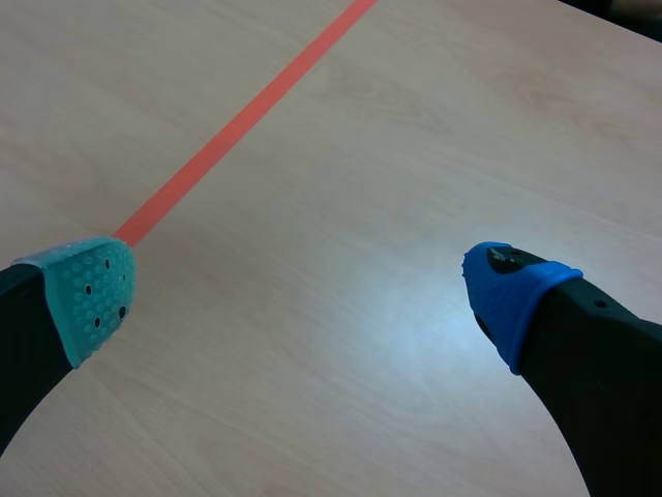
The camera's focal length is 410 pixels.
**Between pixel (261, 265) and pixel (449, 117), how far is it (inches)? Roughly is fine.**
9 in

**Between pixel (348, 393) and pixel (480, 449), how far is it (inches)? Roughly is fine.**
4 in

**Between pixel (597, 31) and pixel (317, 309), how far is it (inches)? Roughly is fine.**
19 in

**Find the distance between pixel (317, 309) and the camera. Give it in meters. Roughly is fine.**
0.30 m

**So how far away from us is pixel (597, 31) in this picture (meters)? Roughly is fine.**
0.49 m

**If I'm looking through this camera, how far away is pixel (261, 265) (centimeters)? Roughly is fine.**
31 cm

